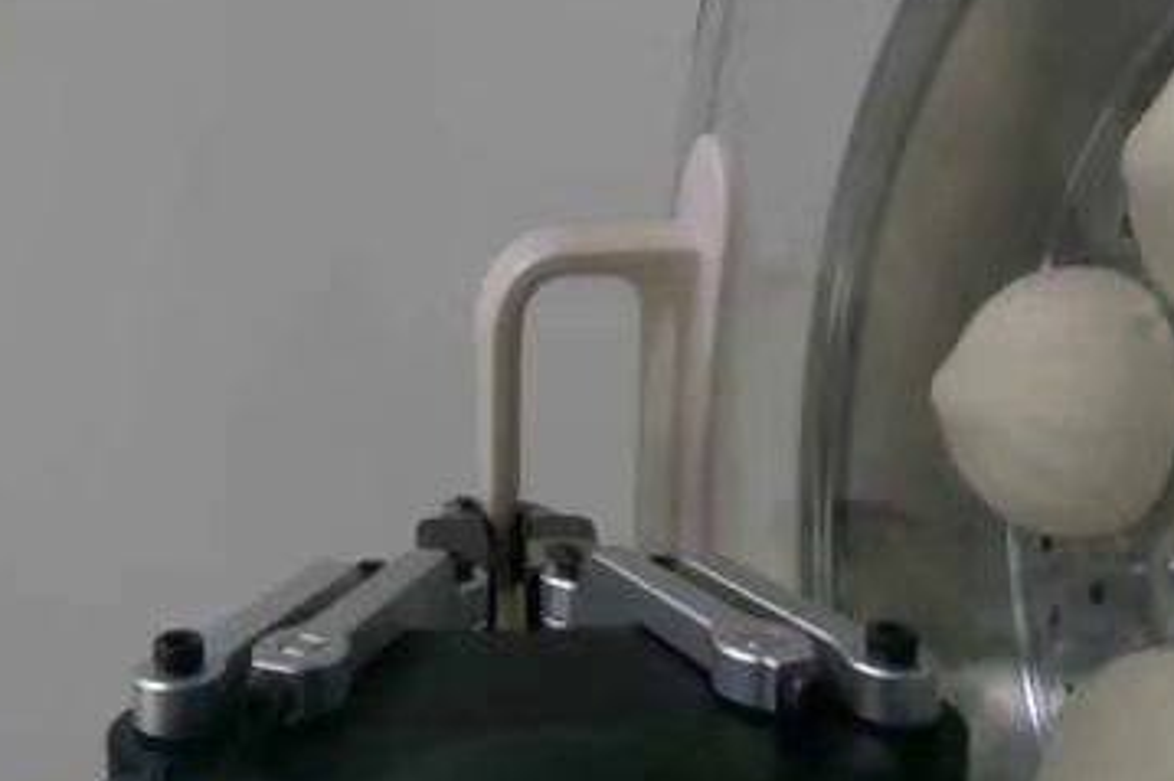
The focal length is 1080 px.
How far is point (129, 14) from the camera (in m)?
0.561
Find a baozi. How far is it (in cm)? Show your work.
Position in the image: (1061, 400)
Endpoints: (1057, 269), (1057, 537)
Apparent size = 537 − 269 = 268 px
Real size ≈ 7.5 cm
Distance = focal length × real size / apparent size = 1080 × 7.5 / 268 = 30.2 cm
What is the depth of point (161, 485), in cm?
59.0
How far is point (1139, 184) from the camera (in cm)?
24.4
